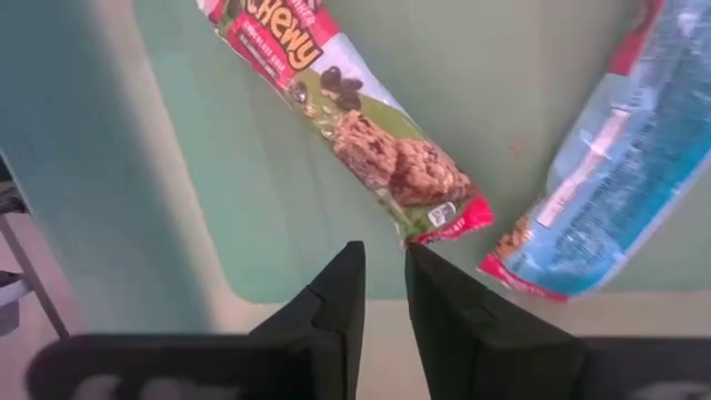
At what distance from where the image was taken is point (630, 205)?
0.11 metres

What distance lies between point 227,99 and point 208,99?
0.01 m

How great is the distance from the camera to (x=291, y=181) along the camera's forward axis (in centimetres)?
16.6

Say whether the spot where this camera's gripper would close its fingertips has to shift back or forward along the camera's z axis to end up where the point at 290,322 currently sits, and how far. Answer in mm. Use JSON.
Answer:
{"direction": "back", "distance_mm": 49}

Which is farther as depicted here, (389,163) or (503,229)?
(503,229)

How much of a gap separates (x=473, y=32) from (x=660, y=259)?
11.2 centimetres

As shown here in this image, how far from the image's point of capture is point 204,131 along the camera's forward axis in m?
0.17

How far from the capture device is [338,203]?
163 mm

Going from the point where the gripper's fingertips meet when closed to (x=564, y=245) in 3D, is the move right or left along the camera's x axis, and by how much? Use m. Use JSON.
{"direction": "right", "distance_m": 0.062}

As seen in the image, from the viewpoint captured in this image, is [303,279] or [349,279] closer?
[349,279]

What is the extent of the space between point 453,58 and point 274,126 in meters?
0.08

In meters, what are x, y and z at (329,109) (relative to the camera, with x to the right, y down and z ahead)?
(-0.009, -0.031, 0.125)

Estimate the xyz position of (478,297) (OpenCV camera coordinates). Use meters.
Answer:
(0.024, 0.019, 0.068)

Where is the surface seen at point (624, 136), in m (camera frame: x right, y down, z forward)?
(0.084, -0.019, 0.110)

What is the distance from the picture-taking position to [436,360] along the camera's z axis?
85mm

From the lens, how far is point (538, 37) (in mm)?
123

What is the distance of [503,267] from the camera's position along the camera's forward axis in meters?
0.14

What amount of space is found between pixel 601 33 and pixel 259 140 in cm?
13.7

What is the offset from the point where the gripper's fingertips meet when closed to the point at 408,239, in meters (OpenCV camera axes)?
(0.009, -0.003, 0.021)

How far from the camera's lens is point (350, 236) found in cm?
16.7

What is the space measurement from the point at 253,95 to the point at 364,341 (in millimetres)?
131

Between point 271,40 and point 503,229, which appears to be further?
point 503,229

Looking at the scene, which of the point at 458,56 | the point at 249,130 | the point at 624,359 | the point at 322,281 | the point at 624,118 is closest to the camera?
the point at 624,359

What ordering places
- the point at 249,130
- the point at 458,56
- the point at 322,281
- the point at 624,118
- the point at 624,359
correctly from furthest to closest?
the point at 249,130
the point at 458,56
the point at 624,118
the point at 322,281
the point at 624,359

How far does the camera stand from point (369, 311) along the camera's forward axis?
6.95 inches

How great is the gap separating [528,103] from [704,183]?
0.219ft

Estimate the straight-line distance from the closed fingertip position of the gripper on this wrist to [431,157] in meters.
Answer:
0.04
